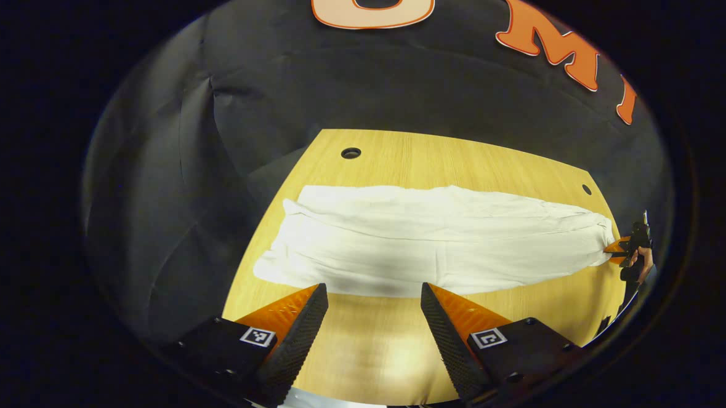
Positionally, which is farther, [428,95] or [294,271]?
[428,95]

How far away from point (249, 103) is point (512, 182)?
0.706 meters

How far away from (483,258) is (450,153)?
0.307m

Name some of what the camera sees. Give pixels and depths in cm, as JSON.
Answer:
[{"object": "wooden table", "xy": [375, 349], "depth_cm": 19.2}]

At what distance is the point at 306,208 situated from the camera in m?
0.344

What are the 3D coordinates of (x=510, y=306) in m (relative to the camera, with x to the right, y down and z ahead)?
(0.214, 0.173, 0.191)

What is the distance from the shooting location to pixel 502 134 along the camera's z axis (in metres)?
0.454

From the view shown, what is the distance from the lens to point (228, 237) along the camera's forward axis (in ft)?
1.776

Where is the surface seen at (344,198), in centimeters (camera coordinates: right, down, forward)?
(-3.3, -1.1, 35.1)

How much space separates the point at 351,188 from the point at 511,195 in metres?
0.328

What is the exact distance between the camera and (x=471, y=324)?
0.074 metres

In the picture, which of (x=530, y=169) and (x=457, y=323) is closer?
(x=457, y=323)

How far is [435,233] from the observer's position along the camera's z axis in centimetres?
29.1

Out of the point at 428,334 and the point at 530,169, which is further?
the point at 530,169

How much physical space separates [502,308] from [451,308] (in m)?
0.203

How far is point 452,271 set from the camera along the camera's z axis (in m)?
0.247

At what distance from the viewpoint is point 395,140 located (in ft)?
1.625

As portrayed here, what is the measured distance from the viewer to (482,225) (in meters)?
0.287
